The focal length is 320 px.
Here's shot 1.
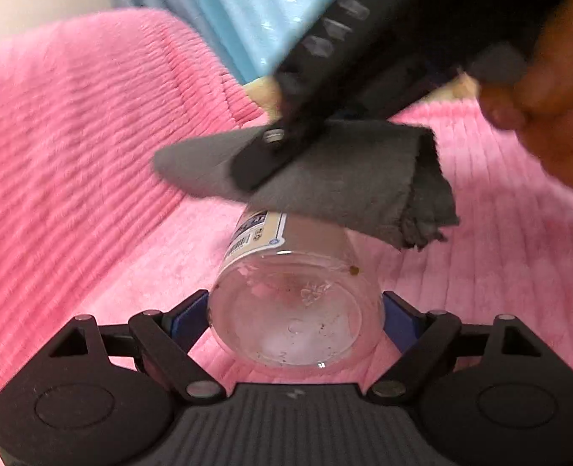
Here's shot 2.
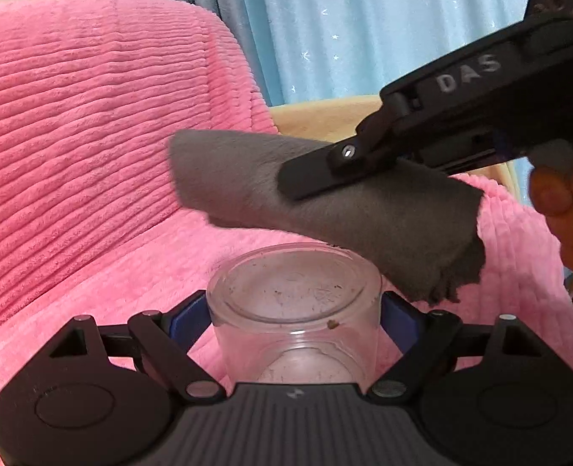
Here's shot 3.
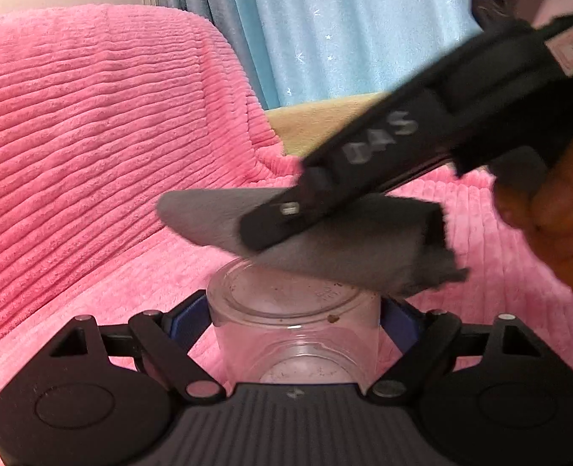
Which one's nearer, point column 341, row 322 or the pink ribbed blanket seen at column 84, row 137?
point column 341, row 322
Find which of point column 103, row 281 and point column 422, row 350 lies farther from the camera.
point column 103, row 281
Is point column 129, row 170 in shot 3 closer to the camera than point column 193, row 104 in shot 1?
yes
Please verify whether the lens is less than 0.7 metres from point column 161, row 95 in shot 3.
yes
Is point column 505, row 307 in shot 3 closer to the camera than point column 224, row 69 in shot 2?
yes
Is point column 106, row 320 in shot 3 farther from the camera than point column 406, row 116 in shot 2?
yes
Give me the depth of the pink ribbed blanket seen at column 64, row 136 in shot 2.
0.293 metres
